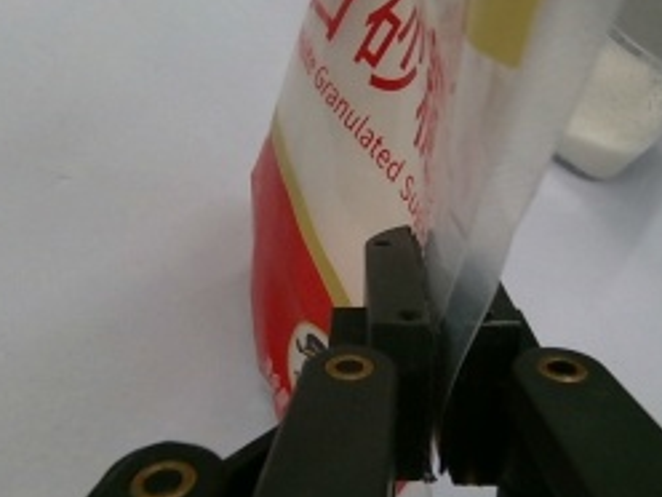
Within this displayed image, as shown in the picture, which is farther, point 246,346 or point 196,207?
point 196,207

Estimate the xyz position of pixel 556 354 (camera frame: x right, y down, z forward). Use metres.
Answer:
(0.030, 0.014, 0.074)

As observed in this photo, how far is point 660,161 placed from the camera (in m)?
0.301

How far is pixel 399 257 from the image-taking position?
0.099 m

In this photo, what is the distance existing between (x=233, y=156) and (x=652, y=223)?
0.660ft

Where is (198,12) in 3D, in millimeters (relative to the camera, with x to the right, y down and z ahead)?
(-58, -105, 264)

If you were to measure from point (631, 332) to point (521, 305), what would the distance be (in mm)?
52

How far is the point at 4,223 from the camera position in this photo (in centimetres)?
18.7

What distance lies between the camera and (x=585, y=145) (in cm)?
26.2

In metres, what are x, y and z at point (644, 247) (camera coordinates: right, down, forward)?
(0.147, -0.001, 0.264)

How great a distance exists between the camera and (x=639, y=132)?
0.811 ft

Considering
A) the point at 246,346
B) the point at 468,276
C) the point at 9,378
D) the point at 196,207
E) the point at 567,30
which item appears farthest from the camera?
the point at 196,207

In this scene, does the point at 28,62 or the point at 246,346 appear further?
the point at 28,62

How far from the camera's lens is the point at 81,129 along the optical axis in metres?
0.214

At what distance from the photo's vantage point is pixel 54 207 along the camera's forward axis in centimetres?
19.5

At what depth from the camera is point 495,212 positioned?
68mm

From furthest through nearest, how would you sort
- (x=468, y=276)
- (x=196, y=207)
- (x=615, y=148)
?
1. (x=615, y=148)
2. (x=196, y=207)
3. (x=468, y=276)

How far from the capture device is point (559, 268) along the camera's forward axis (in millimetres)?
242

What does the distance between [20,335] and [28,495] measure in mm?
45

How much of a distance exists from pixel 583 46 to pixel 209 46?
0.225m

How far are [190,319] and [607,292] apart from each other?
0.173 m

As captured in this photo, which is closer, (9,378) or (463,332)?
(463,332)

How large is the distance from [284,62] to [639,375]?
200mm
